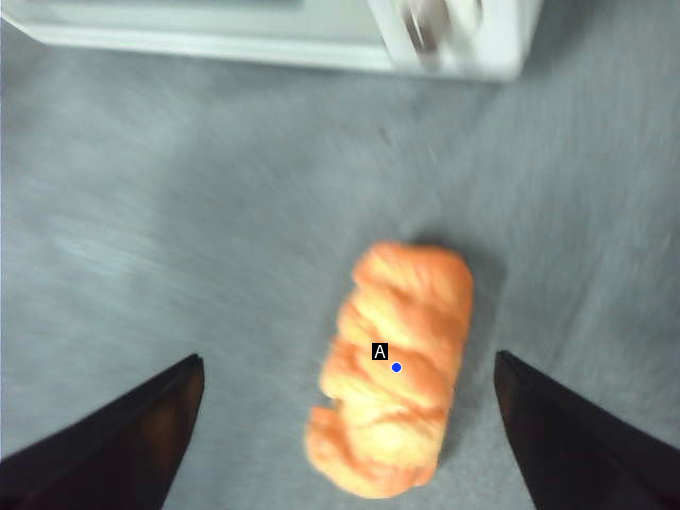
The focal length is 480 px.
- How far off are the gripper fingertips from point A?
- ~7.9 cm
